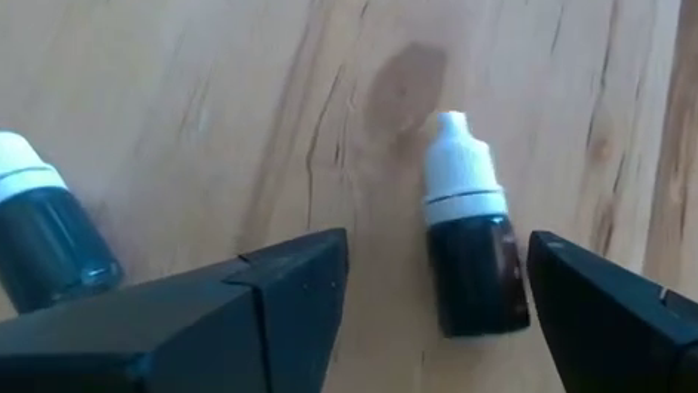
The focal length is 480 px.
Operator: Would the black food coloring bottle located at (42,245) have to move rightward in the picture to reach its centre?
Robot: yes
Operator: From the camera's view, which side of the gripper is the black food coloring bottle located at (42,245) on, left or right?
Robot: left
